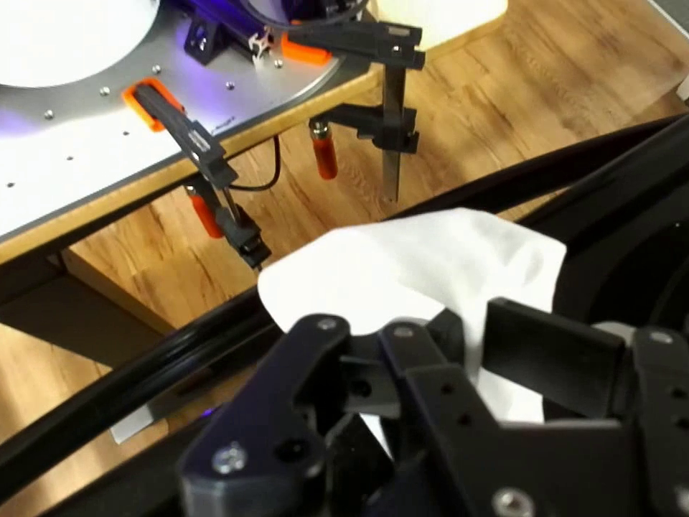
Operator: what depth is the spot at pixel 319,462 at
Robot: 0.084m
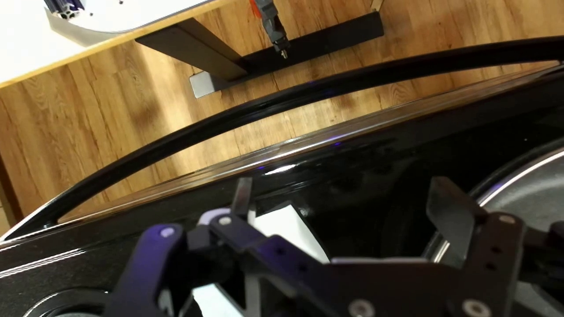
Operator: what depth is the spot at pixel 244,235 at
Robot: 0.105m
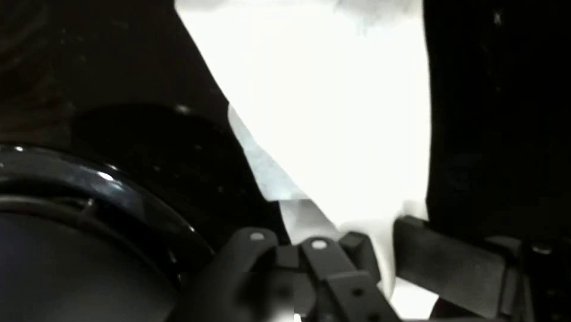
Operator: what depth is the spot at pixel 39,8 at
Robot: 0.166m
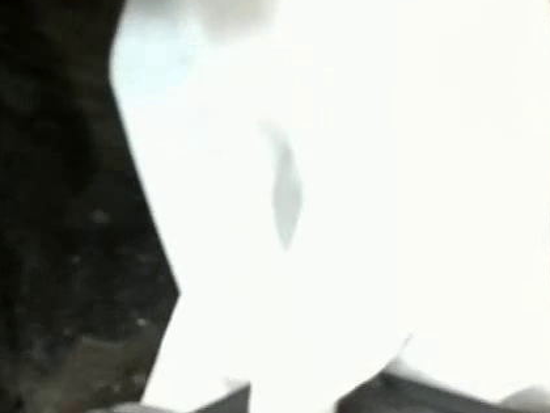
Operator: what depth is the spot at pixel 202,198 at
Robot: 0.150m
